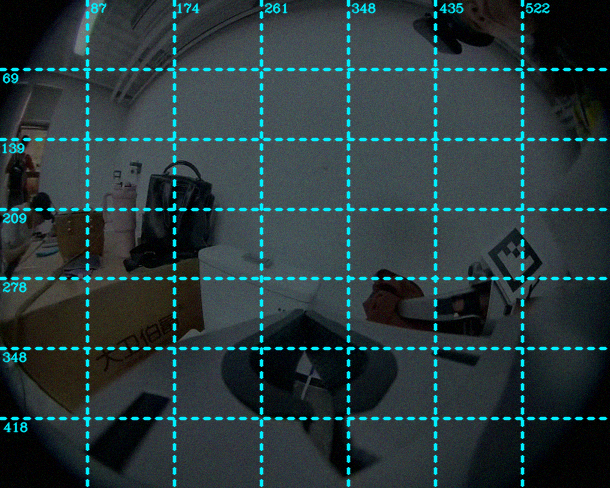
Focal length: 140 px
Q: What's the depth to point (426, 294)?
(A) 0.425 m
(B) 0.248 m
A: A
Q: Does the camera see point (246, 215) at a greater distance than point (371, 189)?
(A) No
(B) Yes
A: B
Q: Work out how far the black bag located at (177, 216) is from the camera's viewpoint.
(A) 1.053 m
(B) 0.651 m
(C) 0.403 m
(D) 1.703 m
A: C
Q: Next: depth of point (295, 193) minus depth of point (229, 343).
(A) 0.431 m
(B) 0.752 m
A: A
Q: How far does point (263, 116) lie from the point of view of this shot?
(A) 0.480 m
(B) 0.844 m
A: A
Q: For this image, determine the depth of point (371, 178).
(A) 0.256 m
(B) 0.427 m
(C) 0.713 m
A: B
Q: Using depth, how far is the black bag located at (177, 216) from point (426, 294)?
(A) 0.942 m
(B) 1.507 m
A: A
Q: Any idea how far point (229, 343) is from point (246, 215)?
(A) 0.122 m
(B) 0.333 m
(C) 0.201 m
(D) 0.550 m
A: D
